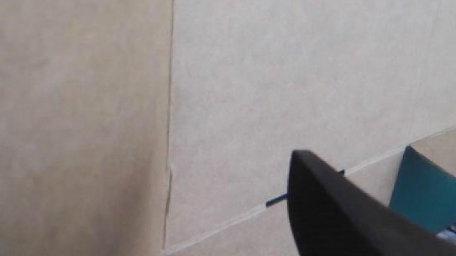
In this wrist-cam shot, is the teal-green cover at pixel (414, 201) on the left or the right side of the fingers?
Easy: right.
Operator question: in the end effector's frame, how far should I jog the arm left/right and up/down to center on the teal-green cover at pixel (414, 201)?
Move the gripper 16.3 cm right and 11.7 cm down.
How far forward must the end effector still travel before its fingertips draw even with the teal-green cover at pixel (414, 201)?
Roughly 14.4 cm.
